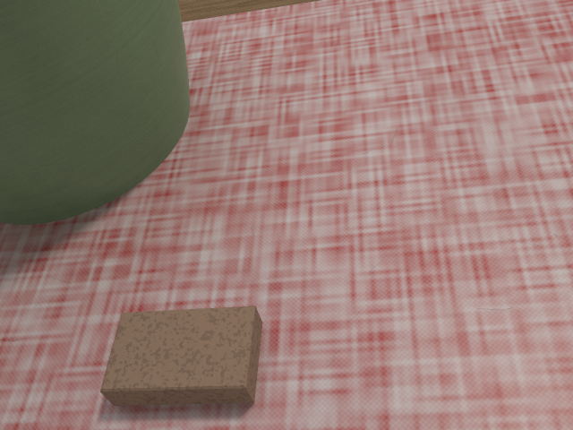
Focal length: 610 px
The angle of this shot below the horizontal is 48 deg.
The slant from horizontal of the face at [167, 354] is 0 deg.
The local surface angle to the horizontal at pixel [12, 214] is 75 deg.
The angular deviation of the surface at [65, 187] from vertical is 13 deg.
